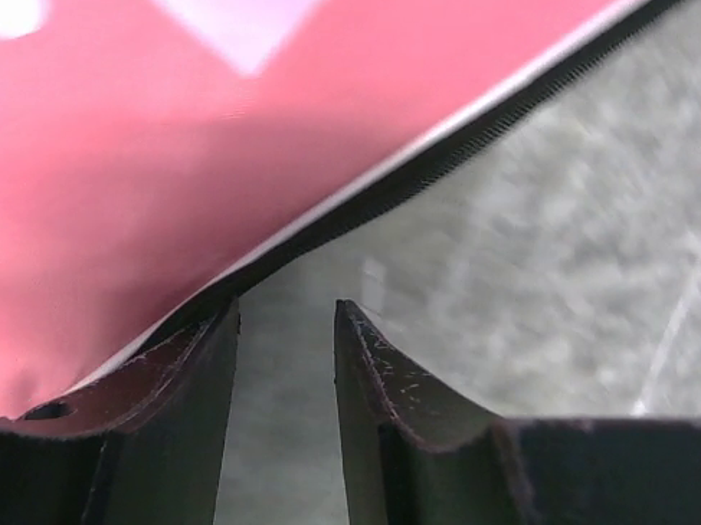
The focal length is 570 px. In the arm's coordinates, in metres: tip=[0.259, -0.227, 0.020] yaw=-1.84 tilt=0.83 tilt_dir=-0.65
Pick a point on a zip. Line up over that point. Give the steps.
Zip: at (472, 138)
Going straight down, the gripper lands at: (272, 303)
Gap right in the picture ~ 0.060 m
Gap up in the picture ~ 0.048 m
Picture right, in the arm's axes = (cos(yaw), sin(yaw)) = (cos(-1.84), sin(-1.84)) = (-0.266, -0.964)
Picture up, in the arm's axes = (-sin(yaw), cos(yaw)) = (0.964, -0.266)
Move = gap right * picture right + gap up * picture up = 0.060 * (-0.266, -0.964) + 0.048 * (0.964, -0.266) = (0.030, -0.071) m
Goal = tip + move = (0.259, -0.227) + (0.030, -0.071) = (0.289, -0.298) m
Length of the move = sqrt(0.030**2 + (-0.071)**2) = 0.077 m
Lined up before the move (within 0.02 m)? 0.077 >= 0.02, so no
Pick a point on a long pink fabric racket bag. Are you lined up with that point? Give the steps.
Long pink fabric racket bag: at (124, 102)
Going straight down, the gripper lands at: (272, 303)
Gap right in the picture ~ -0.038 m
Gap up in the picture ~ 0.053 m
Picture right, in the arm's axes = (cos(yaw), sin(yaw)) = (cos(-1.84), sin(-1.84)) = (-0.266, -0.964)
Picture up, in the arm's axes = (-sin(yaw), cos(yaw)) = (0.964, -0.266)
Move = gap right * picture right + gap up * picture up = -0.038 * (-0.266, -0.964) + 0.053 * (0.964, -0.266) = (0.061, 0.023) m
Goal = tip + move = (0.259, -0.227) + (0.061, 0.023) = (0.320, -0.204) m
Length of the move = sqrt(0.061**2 + 0.023**2) = 0.065 m
Lined up (within 0.02 m)? 0.065 >= 0.02, so no
